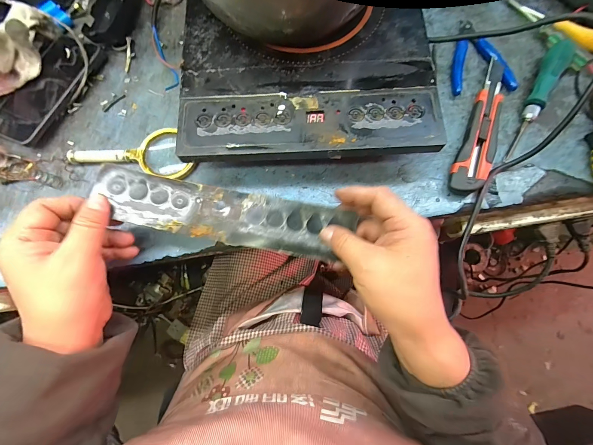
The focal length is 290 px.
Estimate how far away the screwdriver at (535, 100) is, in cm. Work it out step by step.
Edges: (574, 43), (503, 160)
Physical size parallel to the image plane ~ 16.9 cm
Size in the image = sqrt((574 - 503)**2 + (160 - 43)**2) = 137 px
Depth = focal length * physical size / size in the image = 290 * 16.9 / 137 = 35.8 cm
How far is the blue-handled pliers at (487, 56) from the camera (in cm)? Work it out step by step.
Edges: (461, 22), (461, 92)
Physical size parallel to the image plane ~ 9.1 cm
Size in the image = 92 - 22 = 70 px
Depth = focal length * physical size / size in the image = 290 * 9.1 / 70 = 37.7 cm
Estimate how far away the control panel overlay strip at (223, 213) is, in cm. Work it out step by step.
Edges: (96, 180), (355, 230)
Physical size parallel to the image plane ~ 26.9 cm
Size in the image = sqrt((355 - 96)**2 + (230 - 180)**2) = 264 px
Depth = focal length * physical size / size in the image = 290 * 26.9 / 264 = 29.5 cm
